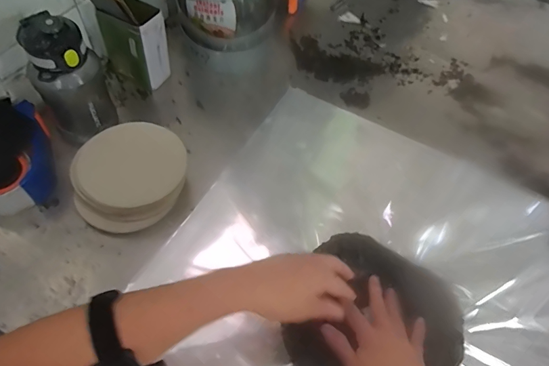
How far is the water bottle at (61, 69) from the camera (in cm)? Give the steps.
Opposite edges: (32, 14), (103, 130)
Real size ≈ 19.5 cm
Size in pixels = sqrt((103 - 32)^2 + (130 - 14)^2) = 136 px
Focal length ≈ 390 px
Distance = focal length * real size / size in pixels = 390 * 19.5 / 136 = 55.9 cm
